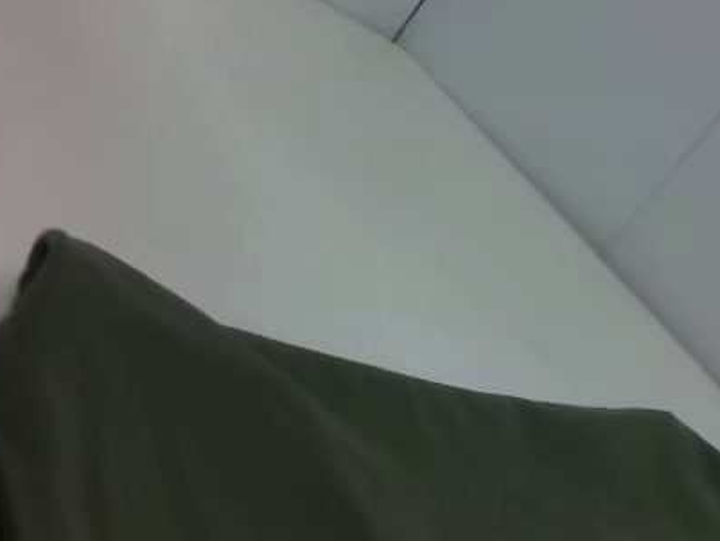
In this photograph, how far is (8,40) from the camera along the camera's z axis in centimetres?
56.0

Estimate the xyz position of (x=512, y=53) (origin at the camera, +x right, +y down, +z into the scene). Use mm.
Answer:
(168, -240, 1194)

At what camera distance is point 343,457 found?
0.363 m

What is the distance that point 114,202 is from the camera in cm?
48.6

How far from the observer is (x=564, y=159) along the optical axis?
3.706 ft

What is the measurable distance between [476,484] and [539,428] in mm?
94

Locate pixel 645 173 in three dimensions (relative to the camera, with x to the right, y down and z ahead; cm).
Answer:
(28.2, -9.6, 106.6)

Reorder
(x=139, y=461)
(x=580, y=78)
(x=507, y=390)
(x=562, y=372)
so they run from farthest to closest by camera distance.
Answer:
(x=580, y=78)
(x=562, y=372)
(x=507, y=390)
(x=139, y=461)

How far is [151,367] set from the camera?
329mm

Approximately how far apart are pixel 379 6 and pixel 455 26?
90mm

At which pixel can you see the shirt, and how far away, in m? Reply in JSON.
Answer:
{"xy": [399, 513], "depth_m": 0.376}

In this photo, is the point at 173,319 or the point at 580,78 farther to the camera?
the point at 580,78

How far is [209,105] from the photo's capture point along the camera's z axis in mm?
675

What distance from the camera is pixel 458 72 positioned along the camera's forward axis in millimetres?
1237

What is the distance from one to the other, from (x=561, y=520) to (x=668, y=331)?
0.587 metres

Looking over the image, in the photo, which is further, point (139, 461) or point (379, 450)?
point (379, 450)

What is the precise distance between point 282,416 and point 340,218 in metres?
0.313

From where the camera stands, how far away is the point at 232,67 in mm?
771
